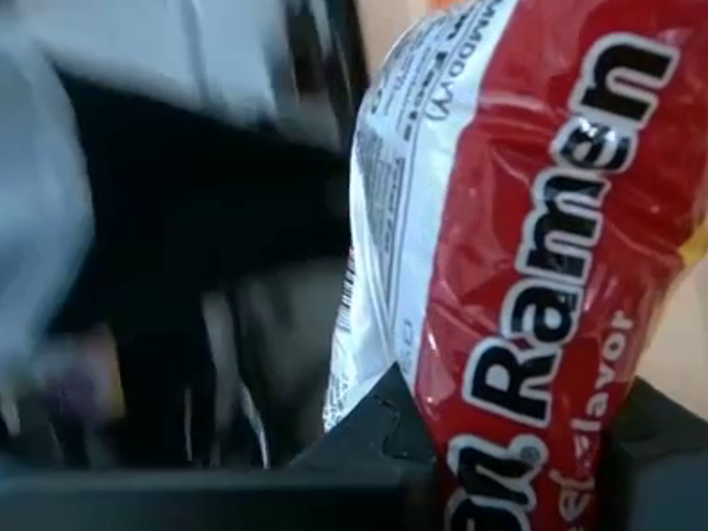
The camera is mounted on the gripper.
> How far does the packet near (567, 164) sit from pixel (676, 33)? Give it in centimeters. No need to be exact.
2 centimeters
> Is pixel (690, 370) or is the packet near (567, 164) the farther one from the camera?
pixel (690, 370)
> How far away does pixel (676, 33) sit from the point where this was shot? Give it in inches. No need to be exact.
2 inches
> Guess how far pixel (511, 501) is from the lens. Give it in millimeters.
64 millimeters
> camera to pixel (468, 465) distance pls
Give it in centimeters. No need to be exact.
6 centimeters
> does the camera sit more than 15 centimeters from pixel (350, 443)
no
